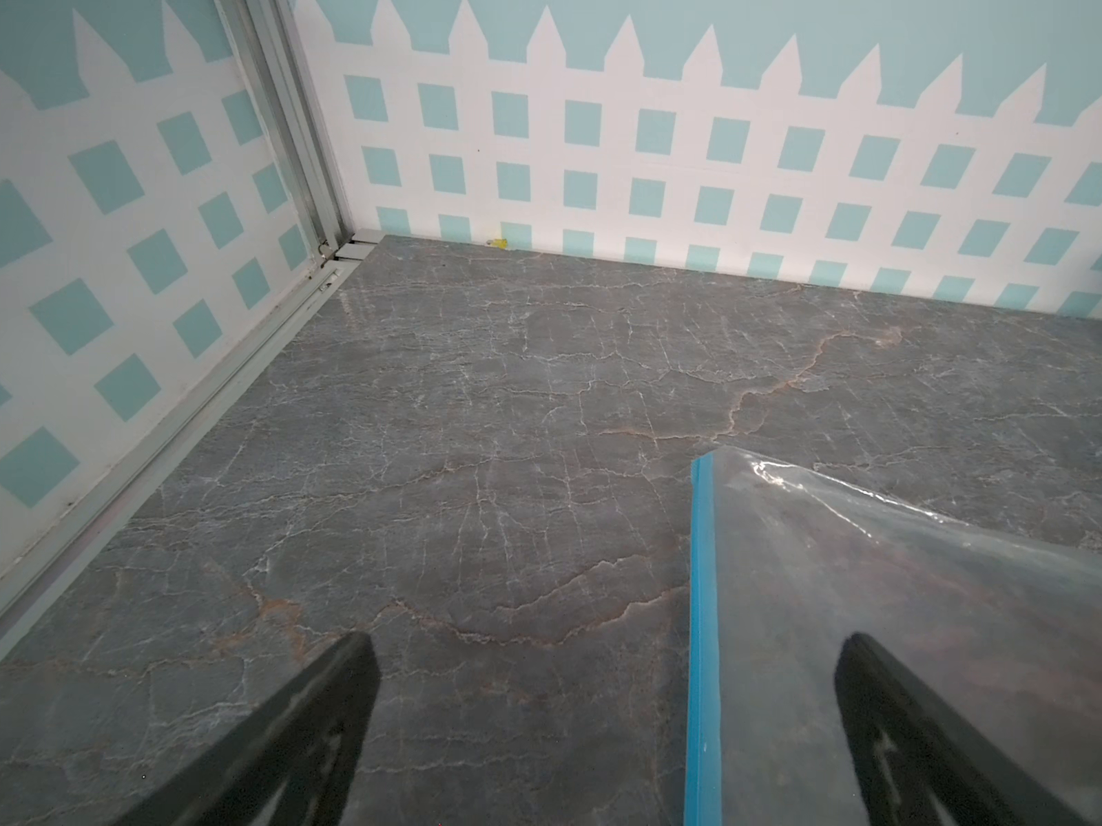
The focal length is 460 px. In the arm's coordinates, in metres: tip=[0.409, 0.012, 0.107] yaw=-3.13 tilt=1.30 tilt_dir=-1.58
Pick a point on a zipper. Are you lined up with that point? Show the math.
Zipper: at (703, 644)
Going straight down, the gripper lands at: (579, 780)
Gap right in the picture ≈ 0.048 m
Gap up in the picture ≈ 0.039 m
Picture right, in the arm's axes = (cos(yaw), sin(yaw)) = (cos(-3.13), sin(-3.13)) = (-1.000, -0.012)
Picture up, in the arm's axes = (-sin(yaw), cos(yaw)) = (0.012, -1.000)
Move = gap right * picture right + gap up * picture up = 0.048 * (-1.000, -0.012) + 0.039 * (0.012, -1.000) = (-0.048, -0.040) m
Target = tip + move = (0.409, 0.012) + (-0.048, -0.040) = (0.361, -0.028) m
Length of the move = sqrt((-0.048)^2 + (-0.040)^2) = 0.062 m
Lined up (within 0.02 m)? 0.062 >= 0.02, so no
